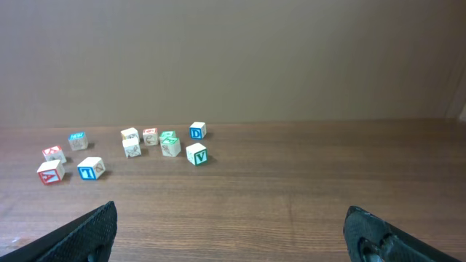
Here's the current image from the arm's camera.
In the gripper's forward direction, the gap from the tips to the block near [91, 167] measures 27.9cm.
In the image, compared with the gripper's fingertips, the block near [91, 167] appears higher.
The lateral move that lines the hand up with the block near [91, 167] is 25.0cm left.
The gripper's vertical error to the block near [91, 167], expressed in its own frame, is 16.2cm down.
